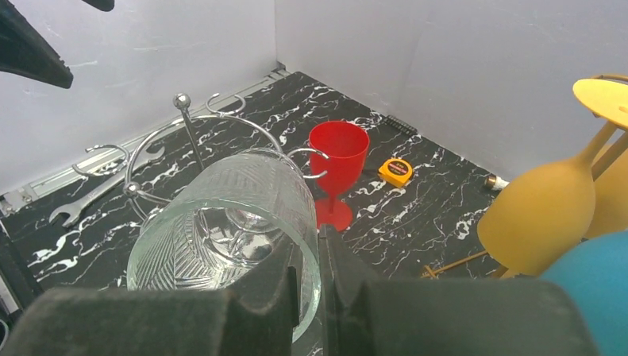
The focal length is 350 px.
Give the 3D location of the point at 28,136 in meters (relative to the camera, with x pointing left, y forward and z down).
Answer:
(0.516, 0.621, -0.075)

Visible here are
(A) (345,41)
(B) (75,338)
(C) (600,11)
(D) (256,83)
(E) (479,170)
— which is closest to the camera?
(B) (75,338)

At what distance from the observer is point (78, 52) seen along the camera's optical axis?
2.009 ft

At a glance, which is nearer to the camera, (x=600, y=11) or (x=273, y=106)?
(x=600, y=11)

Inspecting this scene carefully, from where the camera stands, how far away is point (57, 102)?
0.629m

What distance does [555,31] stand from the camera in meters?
0.521

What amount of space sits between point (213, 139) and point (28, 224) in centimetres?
33.9

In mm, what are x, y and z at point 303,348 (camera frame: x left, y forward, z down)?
(13, 438, 220)

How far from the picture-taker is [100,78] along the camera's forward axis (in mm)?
663

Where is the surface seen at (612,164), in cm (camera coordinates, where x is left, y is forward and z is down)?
(-27.6, 31.4, -1.3)

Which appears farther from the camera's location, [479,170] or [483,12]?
[479,170]

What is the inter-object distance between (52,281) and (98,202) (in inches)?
5.80

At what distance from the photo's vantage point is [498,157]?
26.67 inches

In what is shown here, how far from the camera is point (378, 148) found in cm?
73.0

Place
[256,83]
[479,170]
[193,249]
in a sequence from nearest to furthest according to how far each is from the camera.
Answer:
1. [193,249]
2. [479,170]
3. [256,83]

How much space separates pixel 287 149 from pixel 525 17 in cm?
46.2

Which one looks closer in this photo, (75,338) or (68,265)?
(75,338)

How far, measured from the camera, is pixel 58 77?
210 mm

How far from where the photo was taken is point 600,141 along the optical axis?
262 millimetres

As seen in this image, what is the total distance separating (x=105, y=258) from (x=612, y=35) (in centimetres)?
79.8

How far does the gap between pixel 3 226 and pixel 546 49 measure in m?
0.903

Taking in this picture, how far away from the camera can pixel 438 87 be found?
691mm

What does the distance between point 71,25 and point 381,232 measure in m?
0.628
